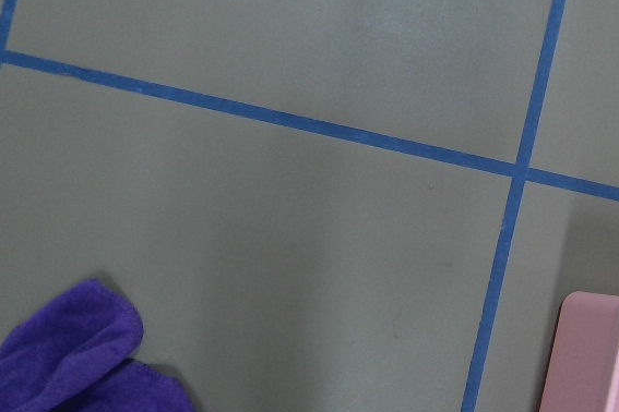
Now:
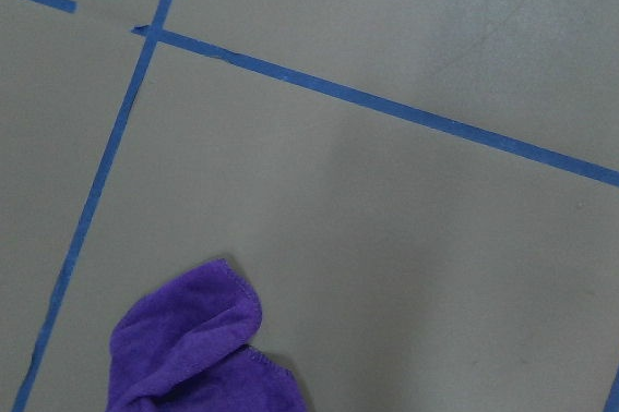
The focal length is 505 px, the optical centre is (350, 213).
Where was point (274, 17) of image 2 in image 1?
[122, 30]
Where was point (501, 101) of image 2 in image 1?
[351, 96]
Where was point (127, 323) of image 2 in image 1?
[1, 354]
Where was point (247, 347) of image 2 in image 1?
[131, 361]
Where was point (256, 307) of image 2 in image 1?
[135, 321]
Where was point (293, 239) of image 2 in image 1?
[165, 249]
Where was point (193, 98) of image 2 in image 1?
[47, 118]
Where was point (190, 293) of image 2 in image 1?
[65, 316]
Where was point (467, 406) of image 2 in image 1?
[350, 385]
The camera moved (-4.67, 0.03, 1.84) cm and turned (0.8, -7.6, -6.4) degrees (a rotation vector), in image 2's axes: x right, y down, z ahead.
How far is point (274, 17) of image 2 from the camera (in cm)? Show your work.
In image 1: (122, 30)
Lens distortion: small
Corrected for the turn = (122, 30) rotated by (-0.8, 7.6, 6.4) degrees = (219, 27)
Disparity in x = 219 - 274 = -55 px
Pixels from centre = 219 - 350 = -131 px
Depth = (focal length * move right - pixels from centre * move ahead) / disparity = (505 * (-4.67) - (-131) * 1.84) / (-55) = (-2358.35 - (-241.04)) / (-55) = -2117.31 / (-55) = 38.5 cm
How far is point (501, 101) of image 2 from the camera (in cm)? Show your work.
In image 1: (351, 96)
Lens distortion: small
Corrected for the turn = (351, 96) rotated by (-0.8, 7.6, 6.4) degrees = (431, 107)
Disparity in x = 431 - 501 = -70 px
Pixels from centre = 431 - 350 = 81 px
Depth = (focal length * move right - pixels from centre * move ahead) / disparity = (505 * (-4.67) - 81 * 1.84) / (-70) = (-2358.35 - 149.04) / (-70) = -2507.39 / (-70) = 35.8 cm
